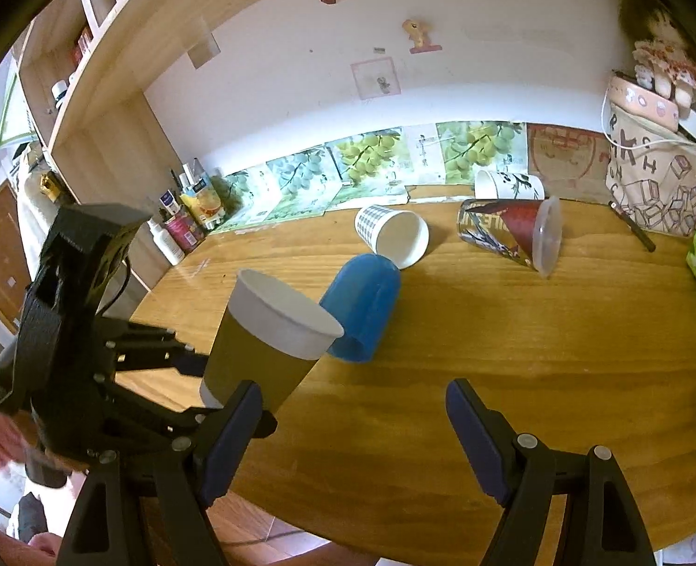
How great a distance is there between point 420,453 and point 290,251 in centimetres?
35.6

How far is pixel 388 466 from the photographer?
0.19 metres

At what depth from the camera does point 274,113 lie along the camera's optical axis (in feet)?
1.58

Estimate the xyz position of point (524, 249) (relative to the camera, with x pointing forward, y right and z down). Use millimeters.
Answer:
(243, 172, -36)

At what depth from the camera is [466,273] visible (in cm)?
30.5

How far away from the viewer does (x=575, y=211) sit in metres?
0.32

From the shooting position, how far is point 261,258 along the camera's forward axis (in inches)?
18.72

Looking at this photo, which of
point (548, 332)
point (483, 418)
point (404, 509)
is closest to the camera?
point (483, 418)

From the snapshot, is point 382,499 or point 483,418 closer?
point 483,418

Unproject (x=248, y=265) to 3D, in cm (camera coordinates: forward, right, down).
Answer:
(47.4, -17.1, -3.3)

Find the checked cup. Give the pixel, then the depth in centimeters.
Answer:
(393, 236), 32.0 centimeters

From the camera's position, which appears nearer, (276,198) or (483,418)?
(483,418)

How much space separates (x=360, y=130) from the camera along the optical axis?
468 mm

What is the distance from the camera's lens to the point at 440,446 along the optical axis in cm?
19.0

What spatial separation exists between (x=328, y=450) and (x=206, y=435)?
0.17 meters

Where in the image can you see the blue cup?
(363,308)

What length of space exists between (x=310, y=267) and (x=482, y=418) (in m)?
0.35

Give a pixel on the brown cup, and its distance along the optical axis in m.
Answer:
[267, 345], 0.134 m

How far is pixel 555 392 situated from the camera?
0.18 meters

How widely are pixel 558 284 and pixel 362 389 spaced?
23.6 cm
